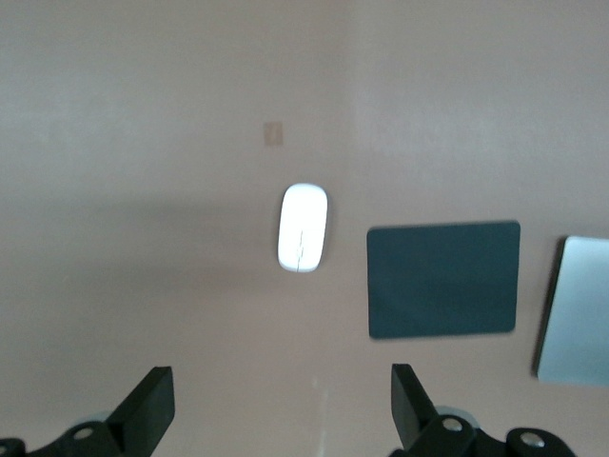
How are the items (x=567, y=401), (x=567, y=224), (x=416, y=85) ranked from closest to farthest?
(x=416, y=85) < (x=567, y=224) < (x=567, y=401)

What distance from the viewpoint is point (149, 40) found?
1.483 ft

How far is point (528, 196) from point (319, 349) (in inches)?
13.92

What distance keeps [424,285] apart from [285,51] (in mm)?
355

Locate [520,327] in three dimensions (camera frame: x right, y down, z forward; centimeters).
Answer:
(30.4, 13.4, 52.1)

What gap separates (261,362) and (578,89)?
55.5 cm

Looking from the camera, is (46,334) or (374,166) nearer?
(374,166)

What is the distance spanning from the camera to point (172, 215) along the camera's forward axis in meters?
0.490

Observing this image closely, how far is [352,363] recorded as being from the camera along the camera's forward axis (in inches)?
20.82

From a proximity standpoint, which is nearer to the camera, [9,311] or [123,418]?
[123,418]

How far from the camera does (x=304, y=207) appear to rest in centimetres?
47.5

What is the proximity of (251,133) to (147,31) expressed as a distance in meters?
0.175

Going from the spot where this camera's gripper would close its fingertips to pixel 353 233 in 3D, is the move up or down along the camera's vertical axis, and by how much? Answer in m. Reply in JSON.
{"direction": "up", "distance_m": 0.061}

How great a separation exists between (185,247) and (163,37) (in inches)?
10.42

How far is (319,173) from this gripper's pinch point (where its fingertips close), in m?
0.348

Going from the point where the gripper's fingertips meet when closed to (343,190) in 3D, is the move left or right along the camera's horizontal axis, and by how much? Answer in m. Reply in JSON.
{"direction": "right", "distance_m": 0.057}

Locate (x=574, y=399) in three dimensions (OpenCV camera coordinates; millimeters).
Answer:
(394, 246, 541)

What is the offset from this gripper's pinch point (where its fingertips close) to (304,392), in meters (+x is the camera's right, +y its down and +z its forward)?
(0.005, 0.171, 0.372)

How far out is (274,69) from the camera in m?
0.459

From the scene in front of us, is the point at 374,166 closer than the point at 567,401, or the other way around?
the point at 374,166

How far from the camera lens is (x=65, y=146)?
1.554 feet

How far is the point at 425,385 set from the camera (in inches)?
21.08

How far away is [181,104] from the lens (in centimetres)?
46.6

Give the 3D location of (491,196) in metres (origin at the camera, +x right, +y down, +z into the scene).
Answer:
(0.245, -0.048, 0.488)

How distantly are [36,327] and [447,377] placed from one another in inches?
23.30

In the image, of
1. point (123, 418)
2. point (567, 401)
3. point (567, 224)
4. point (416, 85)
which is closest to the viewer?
point (123, 418)

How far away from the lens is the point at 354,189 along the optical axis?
1.595ft
